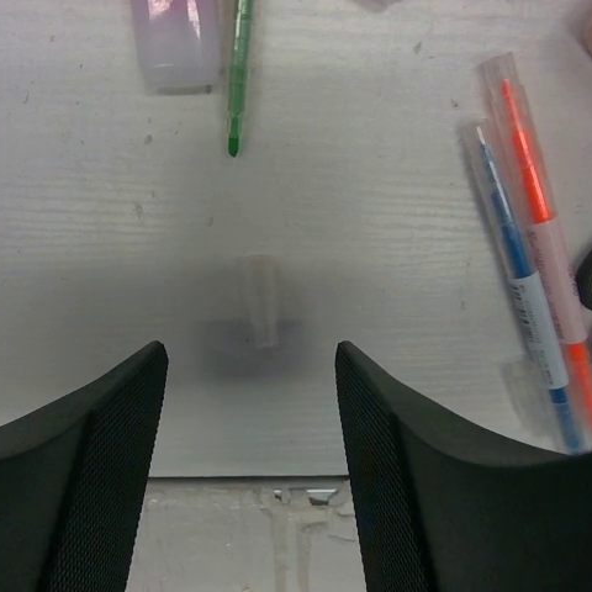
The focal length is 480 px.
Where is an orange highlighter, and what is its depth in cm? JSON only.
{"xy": [505, 89], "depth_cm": 14.3}
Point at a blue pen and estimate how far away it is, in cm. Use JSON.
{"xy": [529, 301], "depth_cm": 16.4}
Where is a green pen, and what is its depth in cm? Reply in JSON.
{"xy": [242, 36], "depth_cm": 13.6}
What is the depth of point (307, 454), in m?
0.192
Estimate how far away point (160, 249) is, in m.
0.162
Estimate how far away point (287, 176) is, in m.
0.154
